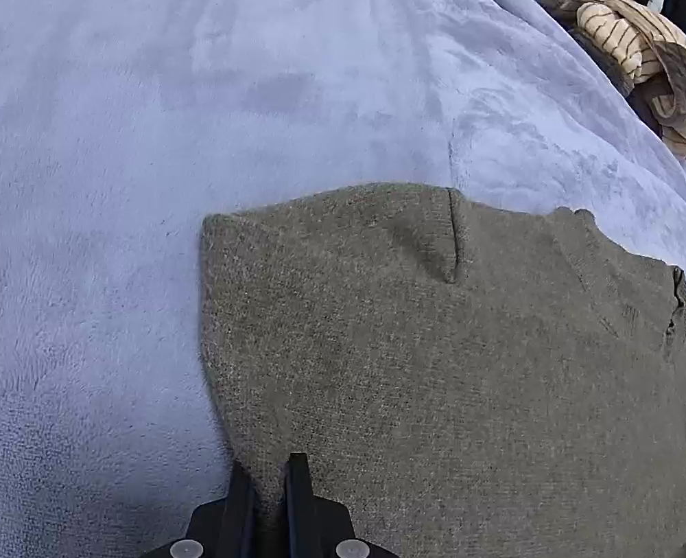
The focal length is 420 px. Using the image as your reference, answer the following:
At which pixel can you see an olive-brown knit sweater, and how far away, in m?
(459, 370), 0.142 m

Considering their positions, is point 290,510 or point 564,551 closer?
point 290,510

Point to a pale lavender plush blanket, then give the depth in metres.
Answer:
(27, 199), 0.107 metres

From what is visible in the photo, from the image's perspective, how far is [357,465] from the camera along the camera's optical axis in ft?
0.37

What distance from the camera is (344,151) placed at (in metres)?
0.17

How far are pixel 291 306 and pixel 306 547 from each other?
0.240ft

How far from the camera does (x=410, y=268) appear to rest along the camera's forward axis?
0.516 feet

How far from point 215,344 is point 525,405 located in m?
0.12

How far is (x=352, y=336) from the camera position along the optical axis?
0.433ft

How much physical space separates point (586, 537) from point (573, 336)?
0.09 m

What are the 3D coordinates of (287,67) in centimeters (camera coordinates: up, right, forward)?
(10.3, -2.2, 18.6)

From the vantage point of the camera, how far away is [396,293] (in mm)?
146

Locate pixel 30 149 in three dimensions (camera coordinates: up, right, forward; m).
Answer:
(0.051, -0.104, 0.113)

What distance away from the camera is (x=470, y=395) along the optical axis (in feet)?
0.46

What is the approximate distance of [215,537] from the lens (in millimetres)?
74

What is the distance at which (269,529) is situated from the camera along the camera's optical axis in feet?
0.31

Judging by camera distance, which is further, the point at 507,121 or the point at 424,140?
the point at 507,121

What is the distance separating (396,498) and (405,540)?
1.4 centimetres

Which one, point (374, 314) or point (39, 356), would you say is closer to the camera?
point (39, 356)
